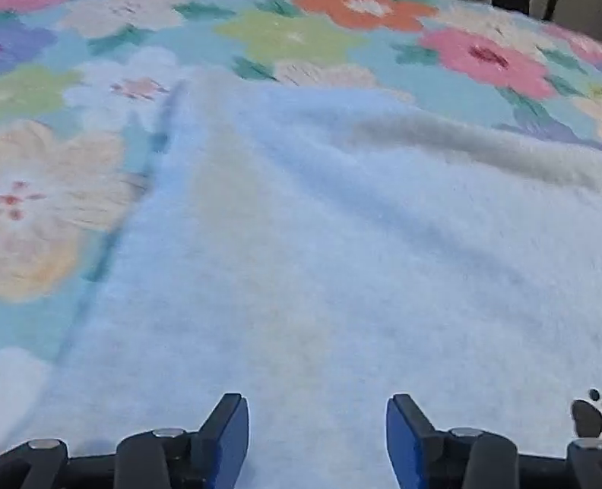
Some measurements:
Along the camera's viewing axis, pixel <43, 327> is 9.6 inches out.
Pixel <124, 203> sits 12.7 inches from the camera.
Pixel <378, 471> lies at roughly 8.2 inches from the camera.
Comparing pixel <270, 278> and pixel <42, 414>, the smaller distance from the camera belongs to pixel <42, 414>.
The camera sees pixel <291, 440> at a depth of 8.5 inches.
